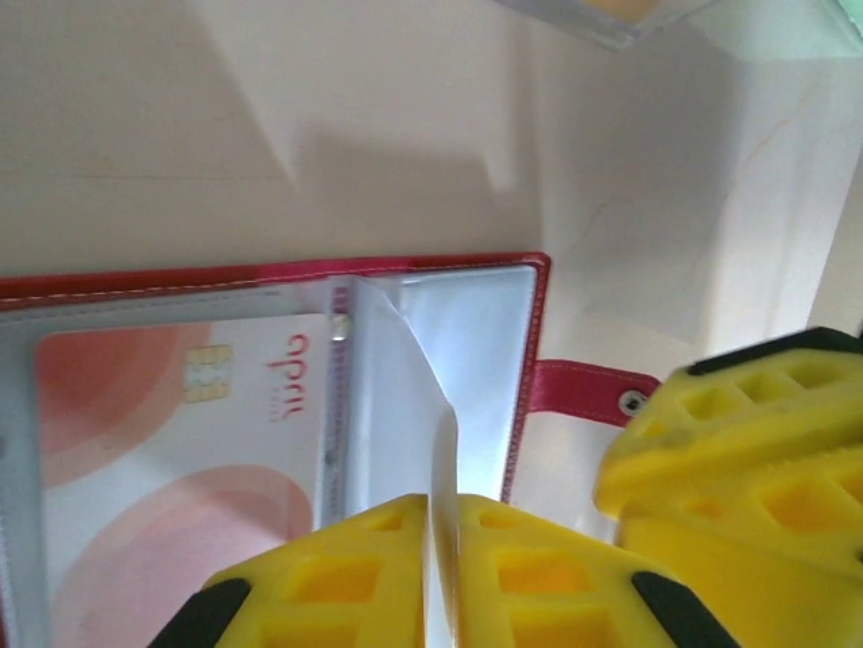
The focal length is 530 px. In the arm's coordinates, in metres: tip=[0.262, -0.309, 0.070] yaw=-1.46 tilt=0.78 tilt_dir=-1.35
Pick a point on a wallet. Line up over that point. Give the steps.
Wallet: at (198, 417)
Where the gripper would land: (303, 424)
Gap right in the image ≈ -0.022 m
Gap up in the image ≈ 0.011 m
Image right, in the arm's axes = (cos(yaw), sin(yaw)) = (cos(-1.46), sin(-1.46)) = (0.111, -0.994)
Image up, in the arm's axes = (-sin(yaw), cos(yaw)) = (0.994, 0.111)
Move = gap right × image right + gap up × image up = -0.022 × (0.111, -0.994) + 0.011 × (0.994, 0.111) = (0.008, 0.023) m
New position = tip + move = (0.262, -0.309) + (0.008, 0.023) = (0.270, -0.286) m
Distance to move = √(0.008² + 0.023²) = 0.024 m
Lined up before the move (within 0.02 m)? 0.024 ≥ 0.02, so no
